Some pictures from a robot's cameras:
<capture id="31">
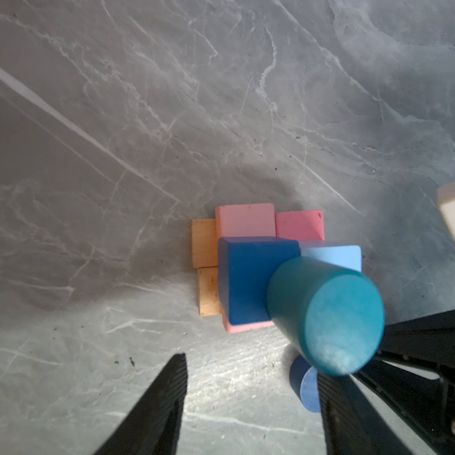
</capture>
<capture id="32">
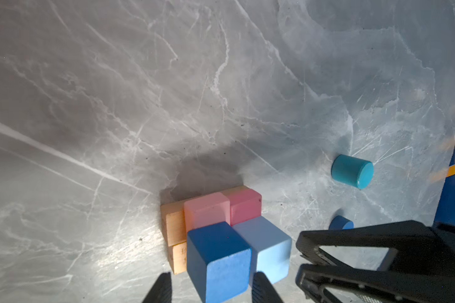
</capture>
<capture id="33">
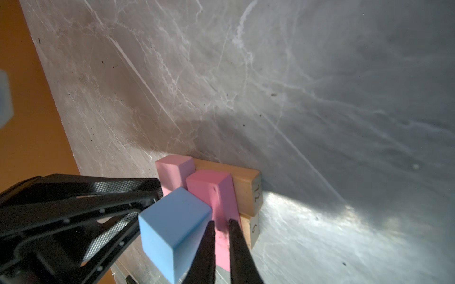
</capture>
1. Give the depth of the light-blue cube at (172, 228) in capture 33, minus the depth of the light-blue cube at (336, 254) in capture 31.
-0.028 metres
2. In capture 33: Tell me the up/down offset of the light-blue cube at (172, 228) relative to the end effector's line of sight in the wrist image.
up: 0.012 metres
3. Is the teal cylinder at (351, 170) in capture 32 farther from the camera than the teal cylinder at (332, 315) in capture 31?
yep
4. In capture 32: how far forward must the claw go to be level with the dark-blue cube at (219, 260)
0.020 metres
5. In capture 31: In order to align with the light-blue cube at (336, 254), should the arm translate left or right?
right
